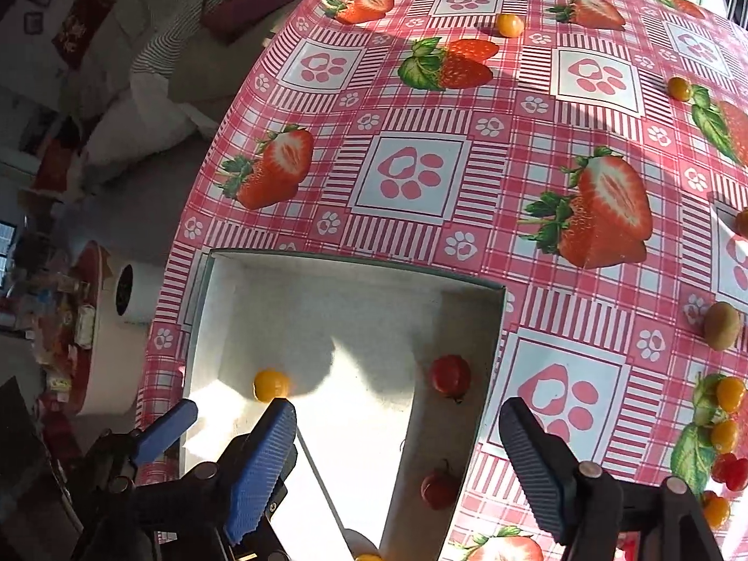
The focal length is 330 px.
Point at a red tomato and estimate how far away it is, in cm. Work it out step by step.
Location: (451, 375)
Opposite edges: (444, 397), (457, 354)
Size in the image = sqrt((457 - 444)**2 + (397 - 354)**2) = 45 px
Actual size ~ 2.4 cm
Depth = focal length * actual size / size in the image = 330 * 2.4 / 45 = 17.6 cm
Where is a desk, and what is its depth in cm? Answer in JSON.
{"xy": [513, 127], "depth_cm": 19.4}
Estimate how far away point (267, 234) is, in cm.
25.3
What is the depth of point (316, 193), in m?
0.242
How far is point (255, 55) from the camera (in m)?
0.572
